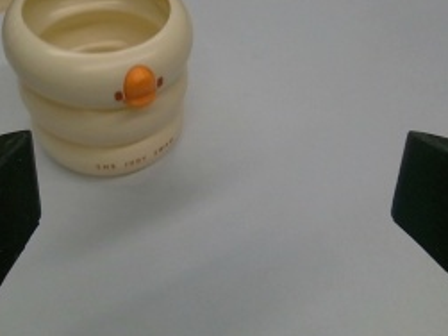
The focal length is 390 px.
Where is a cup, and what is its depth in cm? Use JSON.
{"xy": [99, 77], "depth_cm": 18.6}
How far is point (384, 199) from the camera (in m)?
0.264
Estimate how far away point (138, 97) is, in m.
0.195
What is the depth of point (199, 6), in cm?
38.0
